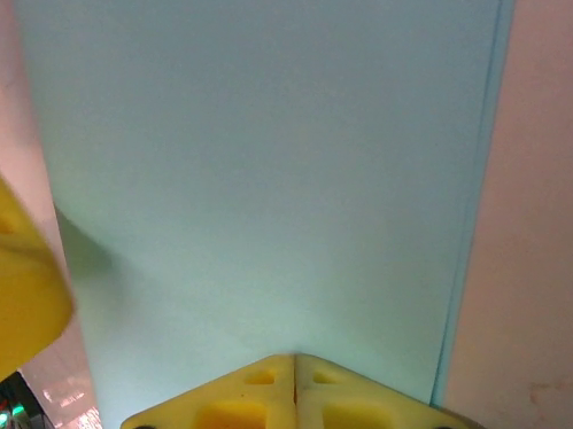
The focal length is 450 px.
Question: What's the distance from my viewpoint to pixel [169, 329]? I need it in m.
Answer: 0.127 meters

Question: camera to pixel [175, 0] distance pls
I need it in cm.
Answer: 8.4 centimeters

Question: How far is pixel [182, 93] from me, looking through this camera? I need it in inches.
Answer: 3.6 inches

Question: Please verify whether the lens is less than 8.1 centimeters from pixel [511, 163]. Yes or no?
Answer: yes

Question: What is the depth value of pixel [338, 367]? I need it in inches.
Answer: 3.3 inches

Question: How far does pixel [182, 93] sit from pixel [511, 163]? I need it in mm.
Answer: 63 millimeters

